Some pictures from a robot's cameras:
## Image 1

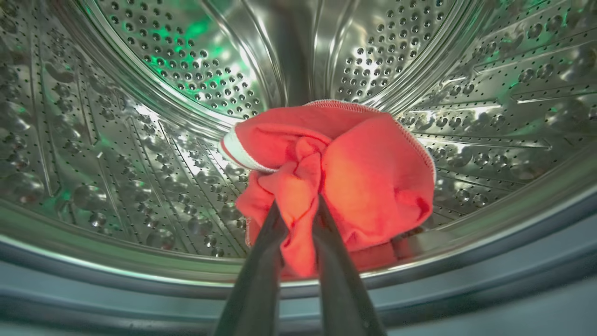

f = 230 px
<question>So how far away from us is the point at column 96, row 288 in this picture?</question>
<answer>approx. 5.2 in</answer>
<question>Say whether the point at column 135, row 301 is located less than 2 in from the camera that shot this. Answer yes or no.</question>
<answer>no</answer>
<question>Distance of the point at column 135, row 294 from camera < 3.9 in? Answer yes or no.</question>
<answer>no</answer>
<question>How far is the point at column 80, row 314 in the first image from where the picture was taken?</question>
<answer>approx. 4.8 in</answer>
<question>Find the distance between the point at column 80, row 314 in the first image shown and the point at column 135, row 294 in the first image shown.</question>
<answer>approx. 1.1 in</answer>
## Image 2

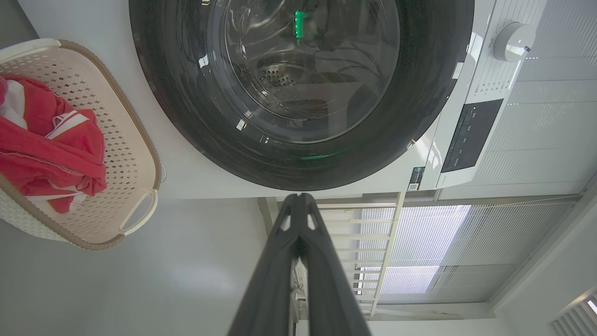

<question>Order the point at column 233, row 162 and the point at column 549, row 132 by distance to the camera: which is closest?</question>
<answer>the point at column 233, row 162</answer>
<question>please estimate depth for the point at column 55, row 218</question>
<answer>approx. 14.6 in</answer>
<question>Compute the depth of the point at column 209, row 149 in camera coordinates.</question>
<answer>approx. 16.3 in</answer>
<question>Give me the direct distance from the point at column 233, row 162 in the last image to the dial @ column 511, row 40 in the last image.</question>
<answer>approx. 18.7 in</answer>
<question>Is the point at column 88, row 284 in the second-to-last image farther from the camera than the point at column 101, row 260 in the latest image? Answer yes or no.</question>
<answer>no</answer>
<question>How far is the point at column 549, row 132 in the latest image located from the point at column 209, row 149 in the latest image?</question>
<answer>approx. 78.7 in</answer>
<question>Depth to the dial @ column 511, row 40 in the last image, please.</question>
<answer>approx. 12.0 in</answer>
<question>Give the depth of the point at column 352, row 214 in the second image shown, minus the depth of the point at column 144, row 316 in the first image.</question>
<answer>65.3 in</answer>
